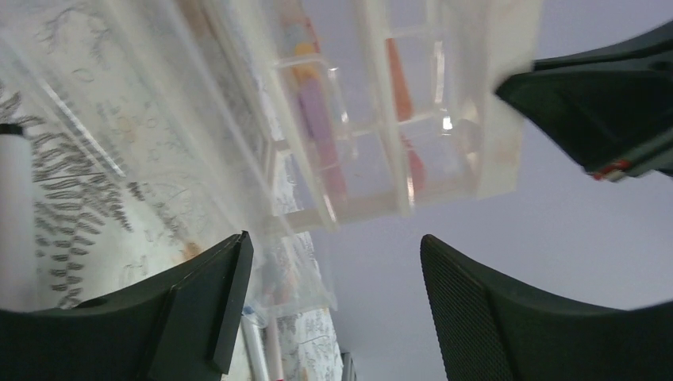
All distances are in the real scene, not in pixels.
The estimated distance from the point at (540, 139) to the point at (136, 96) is 0.60 meters.
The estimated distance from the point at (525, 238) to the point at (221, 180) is 0.55 meters.
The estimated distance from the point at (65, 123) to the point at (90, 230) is 0.04 meters.
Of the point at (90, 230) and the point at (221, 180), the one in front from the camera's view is the point at (90, 230).
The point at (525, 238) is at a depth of 0.60 meters.
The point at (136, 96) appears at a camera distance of 0.18 meters.
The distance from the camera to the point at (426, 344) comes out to 0.64 meters.
